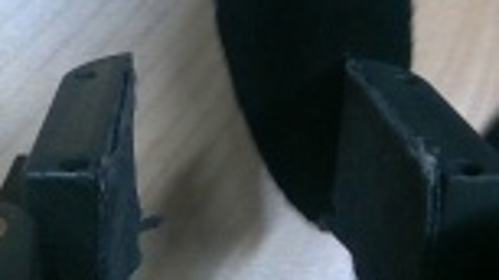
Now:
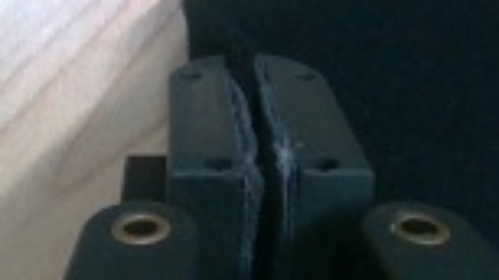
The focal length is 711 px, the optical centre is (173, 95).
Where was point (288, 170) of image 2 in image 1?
on the gripper
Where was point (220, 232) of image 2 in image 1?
on the gripper
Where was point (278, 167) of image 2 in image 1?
on the gripper
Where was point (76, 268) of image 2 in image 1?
on the gripper
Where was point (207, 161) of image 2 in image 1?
on the gripper
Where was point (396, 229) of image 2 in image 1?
on the gripper
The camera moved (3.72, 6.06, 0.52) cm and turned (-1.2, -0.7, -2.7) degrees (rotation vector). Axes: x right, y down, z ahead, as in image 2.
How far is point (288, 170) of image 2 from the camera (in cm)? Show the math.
Match in image 1: it moves with the camera, so can't triangulate
Depth by eye ≈ 7.9 cm
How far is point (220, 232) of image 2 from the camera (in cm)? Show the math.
Match in image 1: it moves with the camera, so can't triangulate
Depth by eye ≈ 7.9 cm
